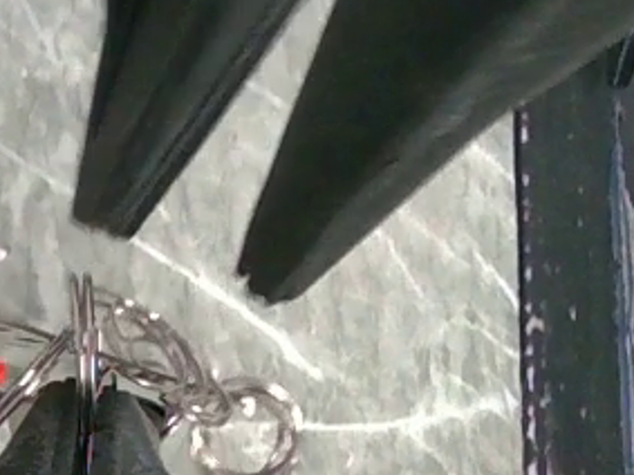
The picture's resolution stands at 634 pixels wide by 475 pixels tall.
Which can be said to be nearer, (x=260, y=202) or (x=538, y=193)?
(x=260, y=202)

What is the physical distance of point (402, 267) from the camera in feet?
1.21

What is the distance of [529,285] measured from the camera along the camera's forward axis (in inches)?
16.35

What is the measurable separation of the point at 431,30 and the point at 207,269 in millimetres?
189

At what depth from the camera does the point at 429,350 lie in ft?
1.21

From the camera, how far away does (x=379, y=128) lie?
13.3cm

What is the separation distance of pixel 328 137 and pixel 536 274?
0.29 metres

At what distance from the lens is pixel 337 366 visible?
33.8 centimetres

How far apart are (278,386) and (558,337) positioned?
15.0 centimetres

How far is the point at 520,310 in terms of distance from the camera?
41.2 cm

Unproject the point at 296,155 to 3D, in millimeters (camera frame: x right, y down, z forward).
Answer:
(-4, -12, 147)

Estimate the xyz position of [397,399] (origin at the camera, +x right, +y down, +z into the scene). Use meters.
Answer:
(0.027, 0.058, 0.354)

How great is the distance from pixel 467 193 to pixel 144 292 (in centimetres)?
16.0

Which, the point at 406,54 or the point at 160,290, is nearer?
the point at 406,54

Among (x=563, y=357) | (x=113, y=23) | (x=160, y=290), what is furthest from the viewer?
(x=563, y=357)

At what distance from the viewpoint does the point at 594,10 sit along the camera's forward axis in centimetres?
12.0

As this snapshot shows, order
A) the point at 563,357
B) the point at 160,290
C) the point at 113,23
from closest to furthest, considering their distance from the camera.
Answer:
1. the point at 113,23
2. the point at 160,290
3. the point at 563,357

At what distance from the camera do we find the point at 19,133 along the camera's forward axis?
0.28 metres

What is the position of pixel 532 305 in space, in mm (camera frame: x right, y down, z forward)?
(85, 28, 414)

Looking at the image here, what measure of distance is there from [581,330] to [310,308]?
14.8 cm

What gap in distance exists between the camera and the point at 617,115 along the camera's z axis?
480mm

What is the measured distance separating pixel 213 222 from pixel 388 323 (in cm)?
8.1

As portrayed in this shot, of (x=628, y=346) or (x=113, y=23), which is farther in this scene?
(x=628, y=346)
